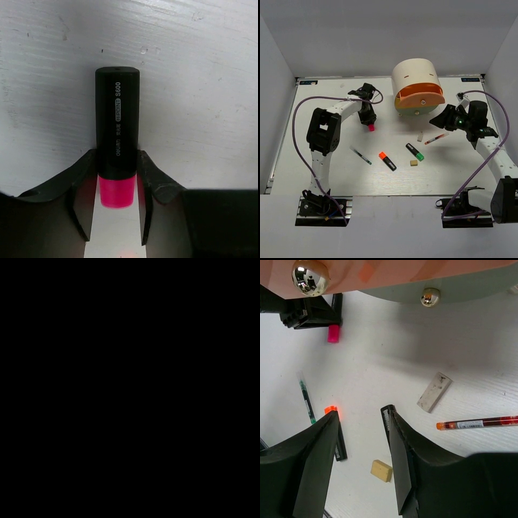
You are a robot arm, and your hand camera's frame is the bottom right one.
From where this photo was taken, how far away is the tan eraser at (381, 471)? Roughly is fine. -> 0.32 m
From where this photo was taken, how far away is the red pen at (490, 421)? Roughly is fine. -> 0.25 m
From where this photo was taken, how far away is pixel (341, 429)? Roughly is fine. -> 0.40 m
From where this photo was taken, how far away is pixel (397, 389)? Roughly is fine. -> 0.34 m
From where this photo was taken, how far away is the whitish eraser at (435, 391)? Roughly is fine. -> 0.29 m
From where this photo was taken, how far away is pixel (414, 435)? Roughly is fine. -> 0.10 m
